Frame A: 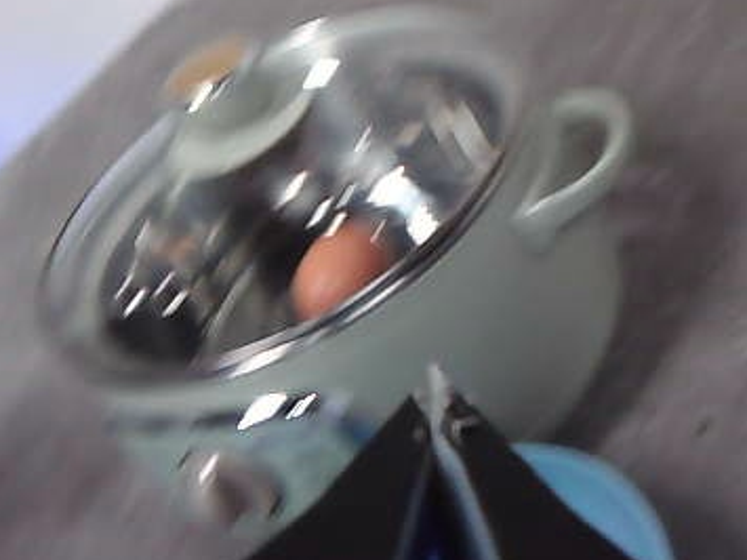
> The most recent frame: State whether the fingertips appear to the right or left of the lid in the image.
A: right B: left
A
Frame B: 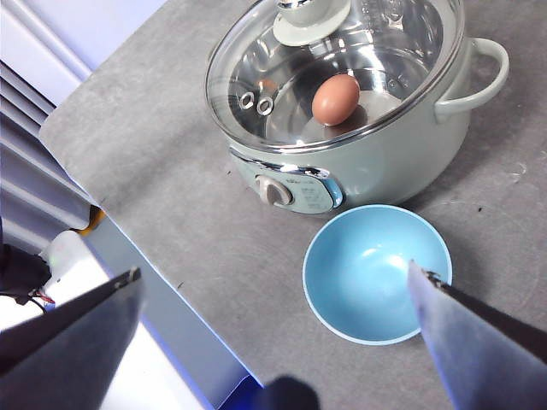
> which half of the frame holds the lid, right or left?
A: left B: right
B
